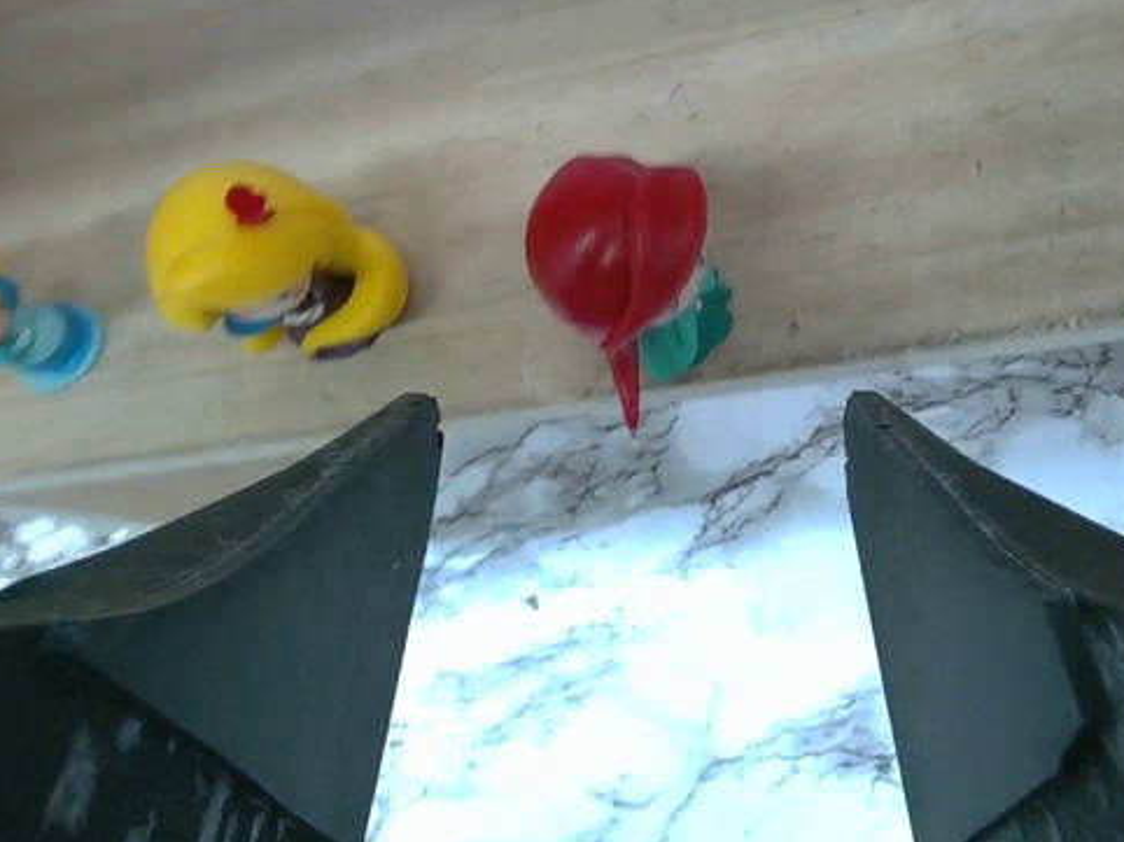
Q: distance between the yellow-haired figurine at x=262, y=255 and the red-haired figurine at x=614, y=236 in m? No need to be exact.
0.07 m
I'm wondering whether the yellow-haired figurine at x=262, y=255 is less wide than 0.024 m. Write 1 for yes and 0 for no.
0
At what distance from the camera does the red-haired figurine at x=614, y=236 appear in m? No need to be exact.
0.16 m
